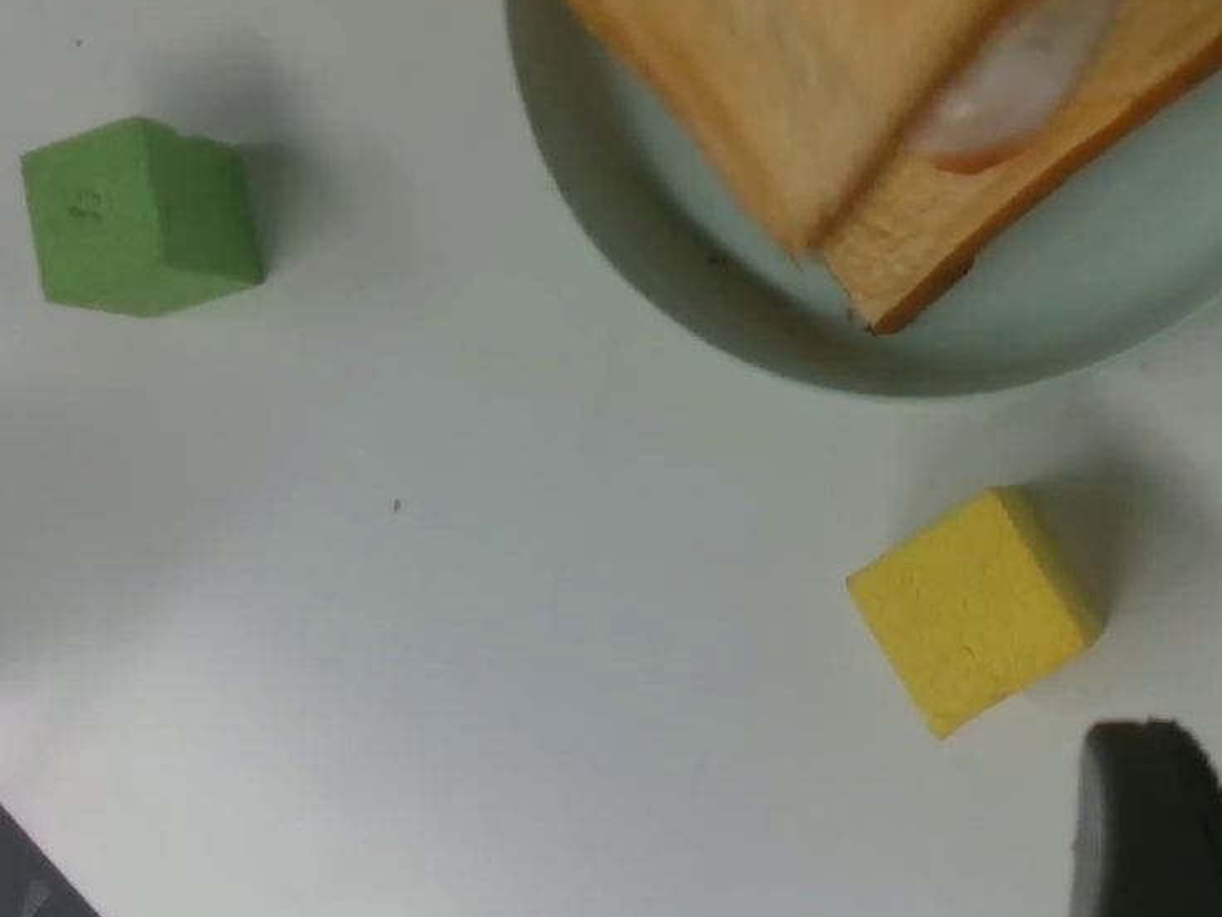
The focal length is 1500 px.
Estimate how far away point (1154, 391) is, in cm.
30.8
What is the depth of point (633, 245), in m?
0.327
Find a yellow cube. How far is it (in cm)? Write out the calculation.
Pixel: (975, 605)
Edge pixels: (889, 660), (1060, 556)
Apparent size = sqrt((1060 - 889)^2 + (660 - 556)^2) = 200 px
Physical size: about 3.8 cm
Depth = focal length * physical size / apparent size = 1500 * 3.8 / 200 = 28.5 cm
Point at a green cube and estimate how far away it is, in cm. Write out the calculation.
Pixel: (141, 215)
Edge pixels: (124, 120), (161, 314)
Apparent size = sqrt((161 - 124)^2 + (314 - 120)^2) = 197 px
Physical size: about 4.8 cm
Depth = focal length * physical size / apparent size = 1500 * 4.8 / 197 = 36.5 cm
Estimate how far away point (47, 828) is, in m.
0.388
